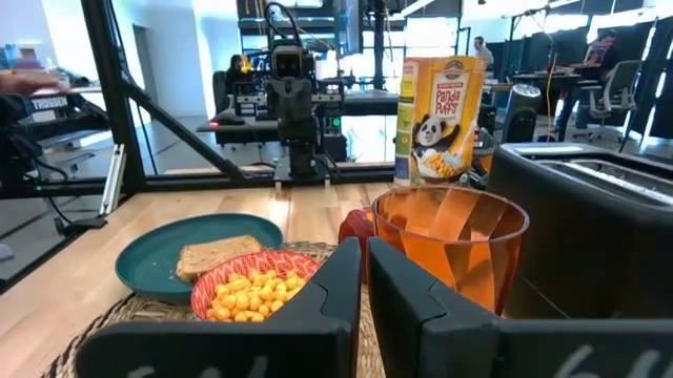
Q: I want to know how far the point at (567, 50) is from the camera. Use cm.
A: Around 395.3 centimetres.
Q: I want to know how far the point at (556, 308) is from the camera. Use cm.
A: Around 26.3 centimetres.
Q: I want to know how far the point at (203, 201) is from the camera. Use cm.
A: Around 67.9 centimetres.
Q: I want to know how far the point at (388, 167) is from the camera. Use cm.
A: Around 80.3 centimetres.
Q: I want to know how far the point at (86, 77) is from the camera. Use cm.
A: Around 275.8 centimetres.
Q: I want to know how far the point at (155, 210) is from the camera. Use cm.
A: Around 63.7 centimetres.
